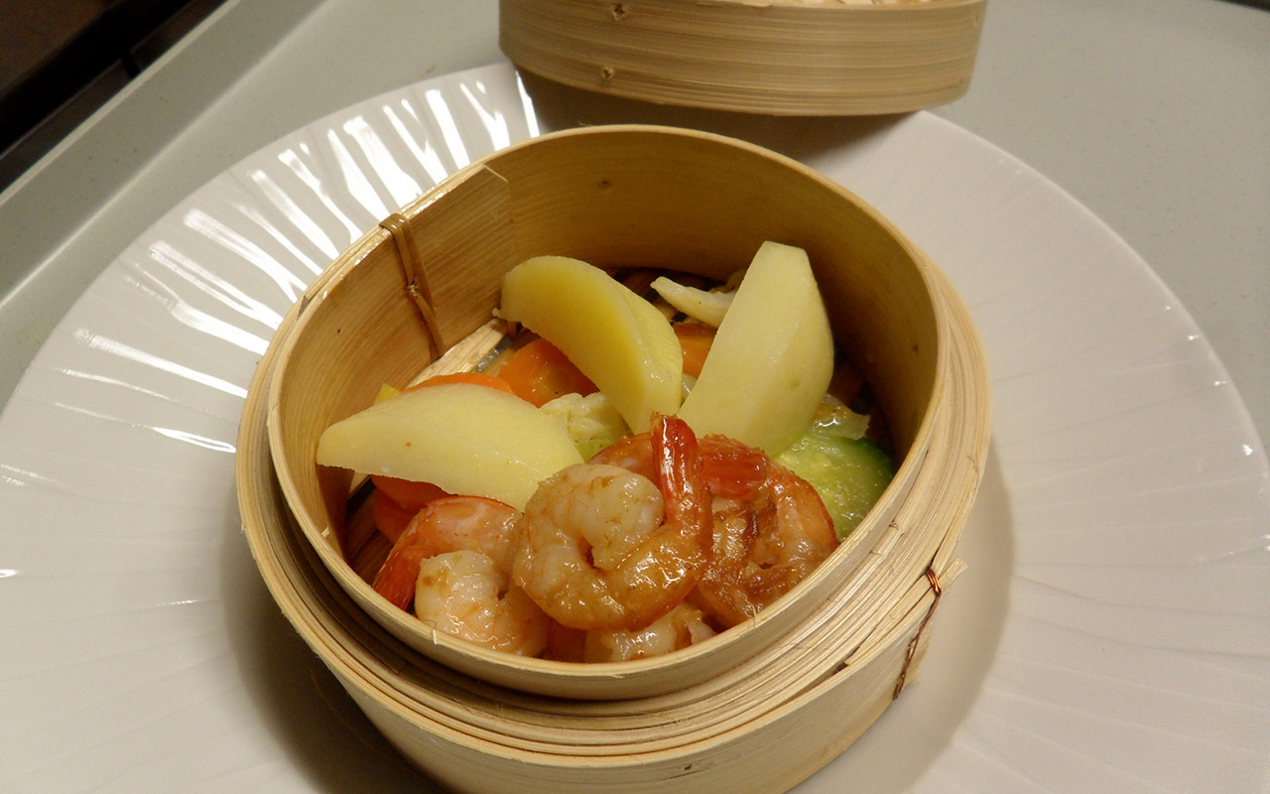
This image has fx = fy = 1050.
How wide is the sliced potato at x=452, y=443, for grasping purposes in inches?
0.9 inches

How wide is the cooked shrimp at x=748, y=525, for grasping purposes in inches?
1.1 inches

